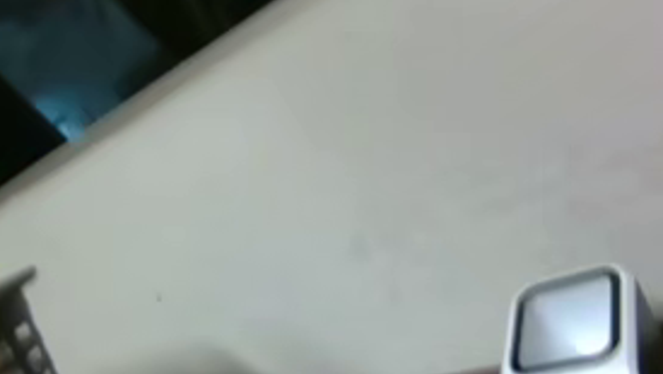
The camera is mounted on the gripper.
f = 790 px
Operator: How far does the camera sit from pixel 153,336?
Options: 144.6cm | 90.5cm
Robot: 90.5cm
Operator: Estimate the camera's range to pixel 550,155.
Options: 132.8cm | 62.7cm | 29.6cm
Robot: 62.7cm
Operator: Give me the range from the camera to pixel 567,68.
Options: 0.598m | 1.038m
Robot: 0.598m
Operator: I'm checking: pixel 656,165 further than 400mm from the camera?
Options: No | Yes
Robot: Yes
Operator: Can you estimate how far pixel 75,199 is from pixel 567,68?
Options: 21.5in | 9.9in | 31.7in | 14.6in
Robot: 21.5in
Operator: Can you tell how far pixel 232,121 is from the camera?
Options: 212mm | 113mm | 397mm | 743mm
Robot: 743mm
